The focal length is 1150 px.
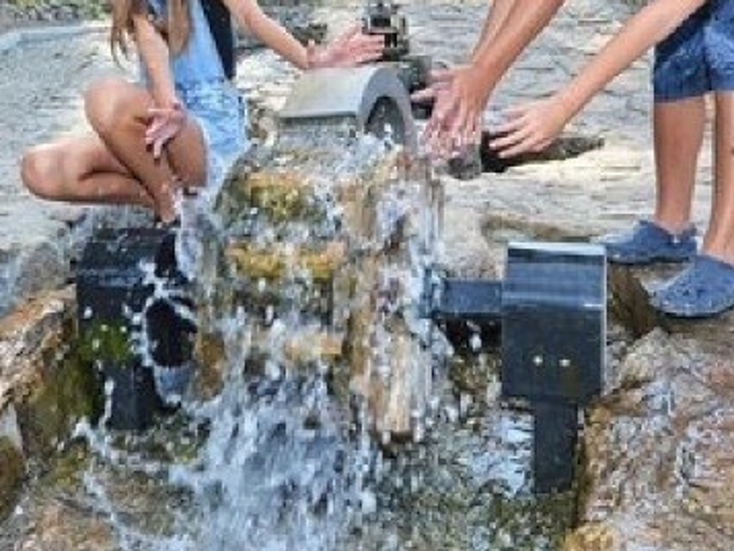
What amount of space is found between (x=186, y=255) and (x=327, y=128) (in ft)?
1.41

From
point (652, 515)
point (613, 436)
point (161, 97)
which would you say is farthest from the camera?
point (161, 97)

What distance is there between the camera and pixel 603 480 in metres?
2.00

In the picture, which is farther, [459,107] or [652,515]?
[459,107]

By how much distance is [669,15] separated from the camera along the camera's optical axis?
241 cm

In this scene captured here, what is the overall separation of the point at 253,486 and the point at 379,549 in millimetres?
344

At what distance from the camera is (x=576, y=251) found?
227cm

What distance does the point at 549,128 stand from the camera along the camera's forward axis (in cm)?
235

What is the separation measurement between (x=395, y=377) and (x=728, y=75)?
117cm

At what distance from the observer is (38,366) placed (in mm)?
2673

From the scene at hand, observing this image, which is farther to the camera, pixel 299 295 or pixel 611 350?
pixel 611 350

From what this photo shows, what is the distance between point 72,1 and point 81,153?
8909 mm

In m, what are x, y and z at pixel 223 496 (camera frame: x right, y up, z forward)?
(-0.31, -0.47, 2.55)

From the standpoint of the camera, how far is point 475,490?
2.55 metres

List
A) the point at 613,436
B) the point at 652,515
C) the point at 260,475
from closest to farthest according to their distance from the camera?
the point at 652,515 < the point at 613,436 < the point at 260,475

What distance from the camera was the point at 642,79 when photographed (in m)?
8.43

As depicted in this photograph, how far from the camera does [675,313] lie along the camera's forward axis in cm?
267

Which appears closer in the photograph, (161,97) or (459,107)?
(459,107)

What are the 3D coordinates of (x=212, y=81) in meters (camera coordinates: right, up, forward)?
(-0.45, 0.57, 3.32)

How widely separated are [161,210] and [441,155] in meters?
0.90

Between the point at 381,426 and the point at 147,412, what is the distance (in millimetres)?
674

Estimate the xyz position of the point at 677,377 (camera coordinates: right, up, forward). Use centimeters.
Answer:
(62, -20, 231)

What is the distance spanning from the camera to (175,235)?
257 cm
